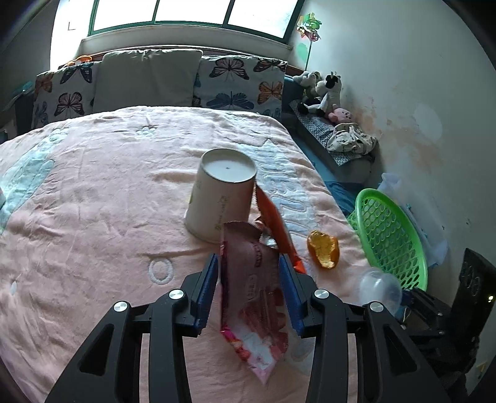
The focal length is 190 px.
- With a dark bar growing down from the image's top, would the pink snack wrapper stay uncovered longer than the tipped paper cup?
A) no
B) yes
- B
- If the items were listed from top to bottom as they appear in the image, would the tipped paper cup come after the pink snack wrapper?
A) no
B) yes
- A
